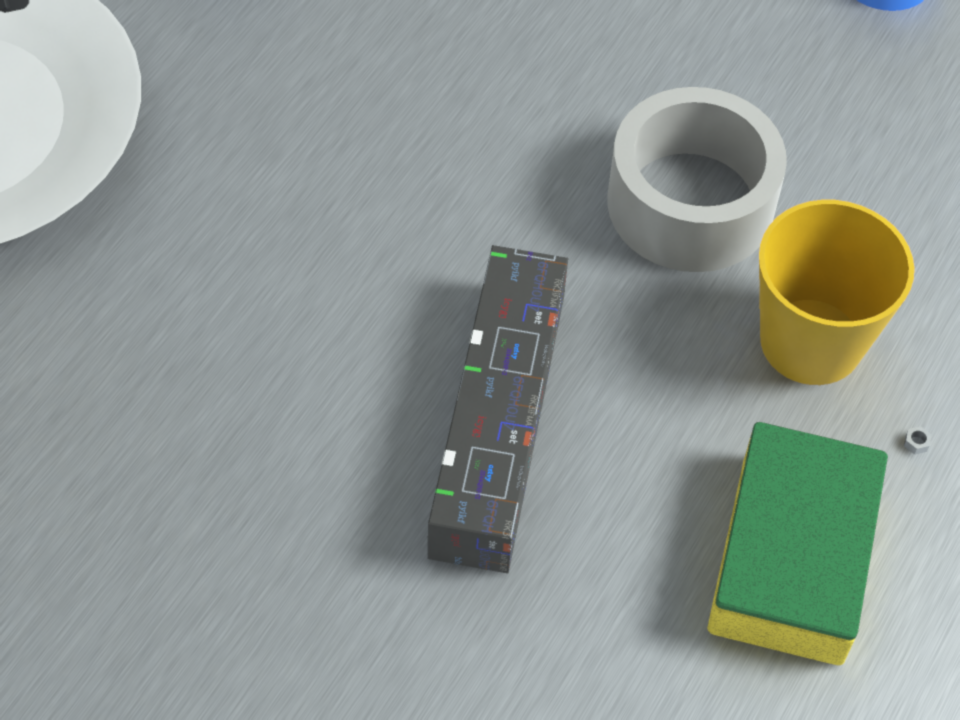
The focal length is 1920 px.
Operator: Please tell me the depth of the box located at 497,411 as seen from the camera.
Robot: Roughly 39.9 in.
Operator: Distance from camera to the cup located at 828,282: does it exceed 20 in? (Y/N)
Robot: Y.
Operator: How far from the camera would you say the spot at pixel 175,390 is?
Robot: Roughly 41.9 in.
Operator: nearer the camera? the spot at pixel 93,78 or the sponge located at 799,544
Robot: The sponge located at 799,544.
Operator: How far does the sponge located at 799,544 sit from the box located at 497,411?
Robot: Roughly 6.7 in.
